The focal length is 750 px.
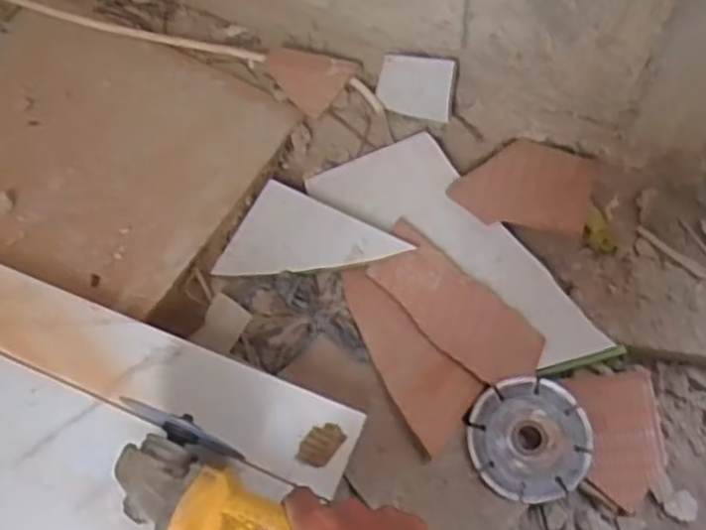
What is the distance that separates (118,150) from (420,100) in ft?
1.034

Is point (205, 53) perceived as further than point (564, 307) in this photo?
Yes

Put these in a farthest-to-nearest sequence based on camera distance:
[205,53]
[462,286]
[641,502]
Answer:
[205,53]
[462,286]
[641,502]

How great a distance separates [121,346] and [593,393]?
0.401 metres

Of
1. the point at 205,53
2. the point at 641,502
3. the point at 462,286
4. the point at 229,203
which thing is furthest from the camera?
the point at 205,53

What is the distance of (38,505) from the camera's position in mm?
588

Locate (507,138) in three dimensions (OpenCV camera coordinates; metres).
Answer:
(0.151, -0.124, 0.731)

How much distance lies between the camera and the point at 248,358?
2.318ft

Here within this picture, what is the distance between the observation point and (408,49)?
732mm

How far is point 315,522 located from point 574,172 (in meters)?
0.395

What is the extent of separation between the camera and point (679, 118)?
61.7cm

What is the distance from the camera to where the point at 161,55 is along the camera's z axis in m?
0.832

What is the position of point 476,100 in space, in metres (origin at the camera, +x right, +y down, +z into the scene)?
(0.119, -0.158, 0.720)

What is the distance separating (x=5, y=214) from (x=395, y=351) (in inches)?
16.26

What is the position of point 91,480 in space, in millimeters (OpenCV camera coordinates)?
(-207, 171, 591)

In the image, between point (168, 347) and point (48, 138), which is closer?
point (168, 347)

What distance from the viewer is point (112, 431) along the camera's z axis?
0.614m

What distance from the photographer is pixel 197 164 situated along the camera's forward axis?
75.8 cm

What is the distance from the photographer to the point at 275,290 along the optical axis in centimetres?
72.0

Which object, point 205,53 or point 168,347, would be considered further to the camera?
point 205,53

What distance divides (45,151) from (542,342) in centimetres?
53.6

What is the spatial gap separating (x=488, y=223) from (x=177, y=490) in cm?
34.9

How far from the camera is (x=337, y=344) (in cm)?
67.9
